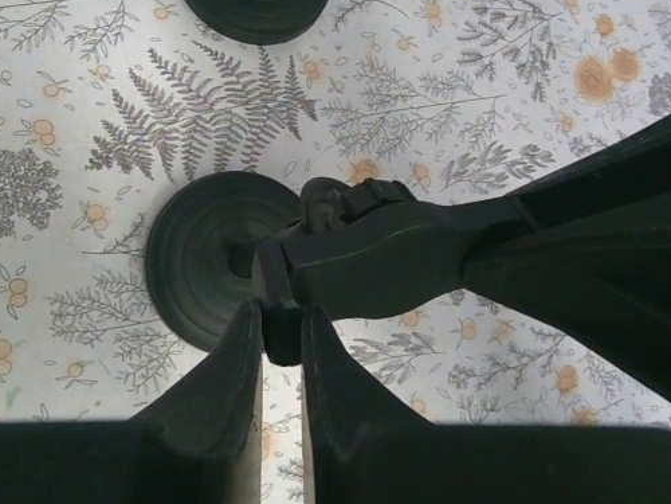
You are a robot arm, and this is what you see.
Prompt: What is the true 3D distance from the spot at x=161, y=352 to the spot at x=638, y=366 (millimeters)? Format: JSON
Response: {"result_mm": 271}

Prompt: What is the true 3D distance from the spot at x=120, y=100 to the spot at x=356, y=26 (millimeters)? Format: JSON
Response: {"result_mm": 179}

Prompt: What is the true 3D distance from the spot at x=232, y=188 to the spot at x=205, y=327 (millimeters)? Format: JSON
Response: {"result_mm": 87}

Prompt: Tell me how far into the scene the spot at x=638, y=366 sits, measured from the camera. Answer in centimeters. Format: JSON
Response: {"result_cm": 14.2}

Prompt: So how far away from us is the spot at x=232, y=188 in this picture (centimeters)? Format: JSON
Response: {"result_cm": 35.6}

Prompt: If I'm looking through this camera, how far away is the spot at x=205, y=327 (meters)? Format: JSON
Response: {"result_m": 0.341}

